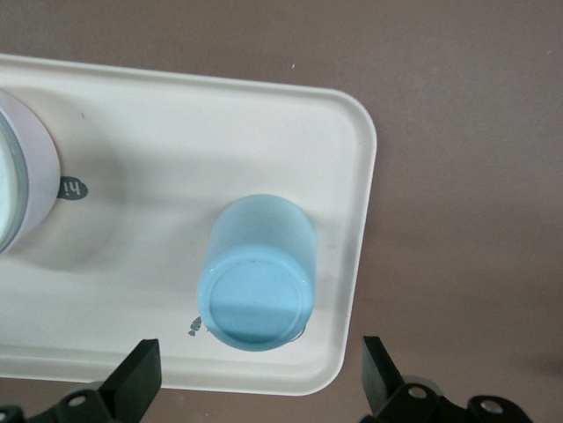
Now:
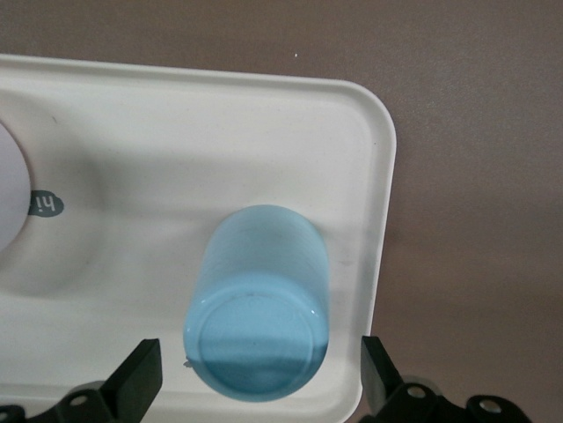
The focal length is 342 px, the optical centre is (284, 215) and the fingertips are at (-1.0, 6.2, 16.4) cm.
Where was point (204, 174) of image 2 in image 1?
[212, 166]
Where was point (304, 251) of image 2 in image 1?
[296, 232]
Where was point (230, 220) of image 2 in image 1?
[233, 206]
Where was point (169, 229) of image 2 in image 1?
[180, 213]
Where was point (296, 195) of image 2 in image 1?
[290, 186]
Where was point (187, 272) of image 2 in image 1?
[194, 251]
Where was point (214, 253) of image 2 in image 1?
[220, 232]
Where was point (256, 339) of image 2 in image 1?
[256, 298]
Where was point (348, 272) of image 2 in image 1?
[334, 254]
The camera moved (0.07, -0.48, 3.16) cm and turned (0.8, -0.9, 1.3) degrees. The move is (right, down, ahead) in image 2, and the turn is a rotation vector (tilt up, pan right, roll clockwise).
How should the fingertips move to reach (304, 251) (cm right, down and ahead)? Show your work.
Match in image 1: (296, 232)
Lens distortion: small
With the camera's turn undone = (296, 232) rotated by (-0.8, 0.9, -1.3) degrees = (302, 236)
Disparity in y = 236 - 251 = -15 px
Pixels from centre = 236 - 215 = 21 px
Depth = (focal length · move down - pixels from centre · move ahead) / disparity = (342 · (-0.48) - 21 · 3.16) / (-15) = (-164.16 - 66.36) / (-15) = -230.52 / (-15) = 15.4 cm
Right of the camera = (x - centre x) · depth / focal length = (304 - 284) · 15.4 / 342 = 0.9 cm
Down from the camera = (y - centre y) · depth / focal length = (251 - 215) · 15.4 / 342 = 1.6 cm
From the fingertips = (right, down, depth) - fingertips = (0.9, 1.6, 15.4) - (-1.0, 6.2, 16.4) = (1.9, -4.6, -1.0) cm
Between the fingers? no
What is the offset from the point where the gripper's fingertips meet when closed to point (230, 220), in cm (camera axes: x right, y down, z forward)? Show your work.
Match in image 1: (233, 206)
Lens distortion: small
With the camera's turn undone = (233, 206) rotated by (-0.8, 0.9, -1.3) degrees = (238, 212)
Disparity in x = 238 - 230 = 8 px, too small to triangulate
Depth ≈ 19.1 cm
Right of the camera = (x - centre x) · depth / focal length = (230 - 284) · 19.1 / 342 = -3.0 cm
Down from the camera = (y - centre y) · depth / focal length = (220 - 215) · 19.1 / 342 = 0.3 cm
From the fingertips = (right, down, depth) - fingertips = (-3.0, 0.3, 19.1) - (-1.0, 6.2, 16.4) = (-2.0, -5.9, 2.7) cm
Between the fingers? no
